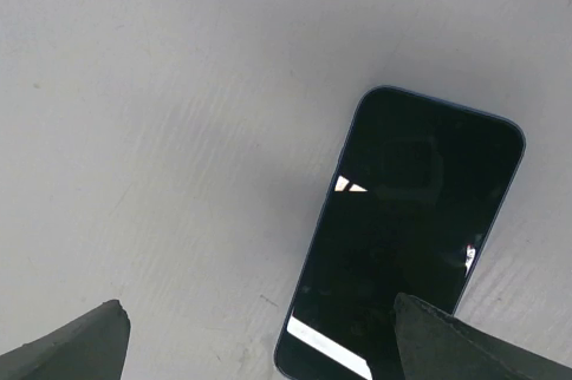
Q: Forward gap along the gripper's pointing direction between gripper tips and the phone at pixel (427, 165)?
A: About 2.9 inches
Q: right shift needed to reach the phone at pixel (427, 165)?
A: Yes
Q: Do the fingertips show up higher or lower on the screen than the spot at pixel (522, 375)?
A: Higher
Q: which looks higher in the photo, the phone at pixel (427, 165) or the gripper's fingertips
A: The phone at pixel (427, 165)
